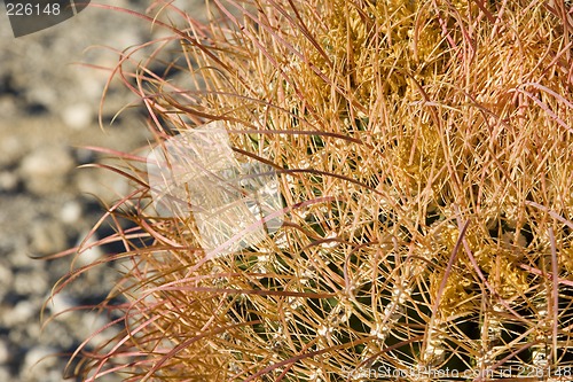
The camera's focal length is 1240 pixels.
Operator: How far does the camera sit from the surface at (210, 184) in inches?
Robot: 21.5 in
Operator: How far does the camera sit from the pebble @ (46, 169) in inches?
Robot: 36.7 in
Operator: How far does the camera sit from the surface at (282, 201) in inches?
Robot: 21.1 in
